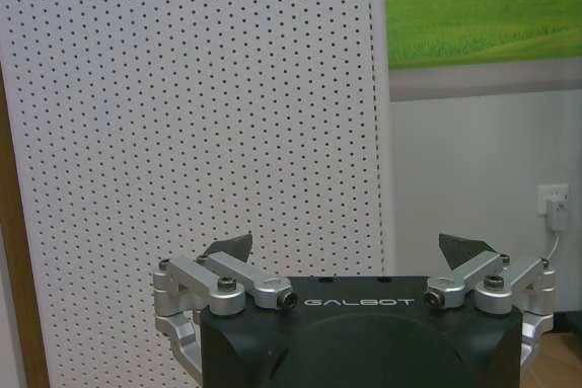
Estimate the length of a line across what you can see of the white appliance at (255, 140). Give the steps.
Physical size ≈ 53.6 cm
Edge pixels: (14, 146), (386, 138)
Apparent size = sqrt((386 - 14)^2 + (146 - 138)^2) = 372 px
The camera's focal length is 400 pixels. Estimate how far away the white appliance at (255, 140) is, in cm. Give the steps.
Distance = focal length * physical size / apparent size = 400 * 53.6 / 372 = 57.6 cm
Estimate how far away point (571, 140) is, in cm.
107.3
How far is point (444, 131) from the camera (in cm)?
108.1
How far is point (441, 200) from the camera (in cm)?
110.6
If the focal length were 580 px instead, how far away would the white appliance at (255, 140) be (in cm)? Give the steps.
Distance = focal length * physical size / apparent size = 580 * 53.6 / 372 = 83.6 cm
